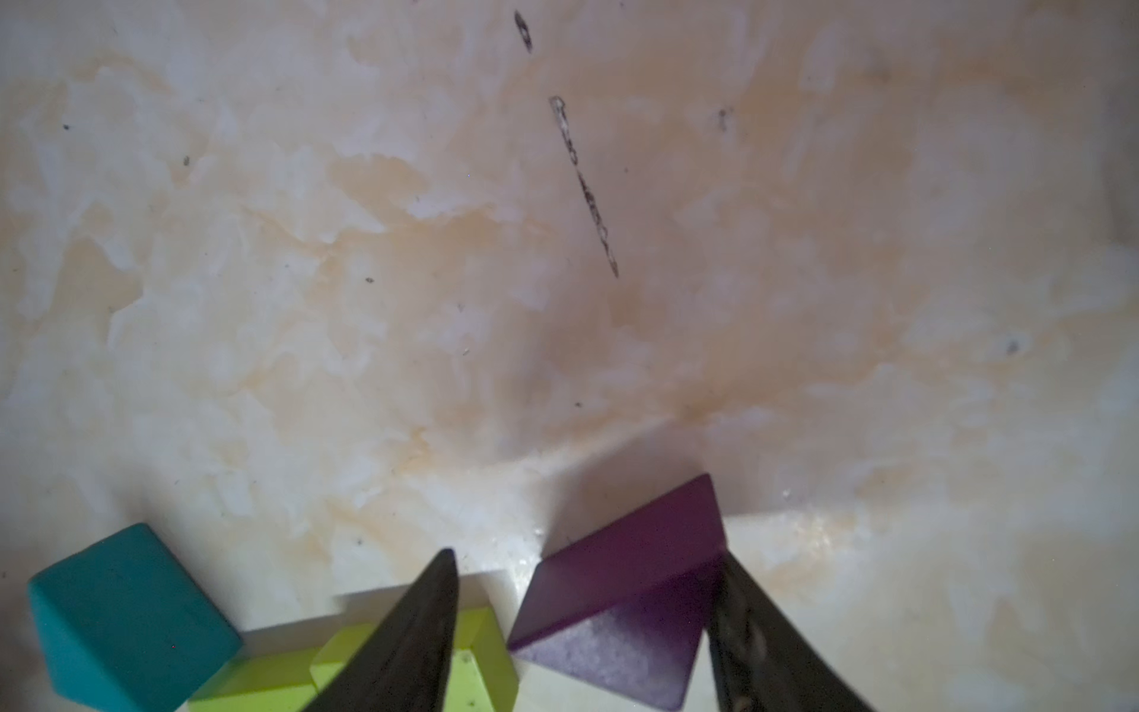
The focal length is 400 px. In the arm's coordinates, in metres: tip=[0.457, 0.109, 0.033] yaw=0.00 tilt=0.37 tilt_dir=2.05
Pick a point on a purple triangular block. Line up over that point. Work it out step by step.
Purple triangular block: pixel (614, 609)
Going straight down, the gripper lands at: (573, 579)
Gap right in the image ≈ 0.010 m
Gap up in the image ≈ 0.000 m
Image right, in the arm's axes = (cos(yaw), sin(yaw)) = (cos(0.00), sin(0.00)) = (1.000, 0.000)
Image up, in the arm's axes = (-sin(yaw), cos(yaw)) = (0.000, 1.000)
Move = gap right × image right + gap up × image up = 0.010 × (1.000, 0.000) + 0.000 × (0.000, 1.000) = (0.010, 0.000) m
Target = tip + move = (0.457, 0.109) + (0.010, 0.000) = (0.467, 0.109) m
Length of the move = √(0.010² + 0.000²) = 0.010 m
Already lined up (within 0.02 m)? 0.010 < 0.02, so yes
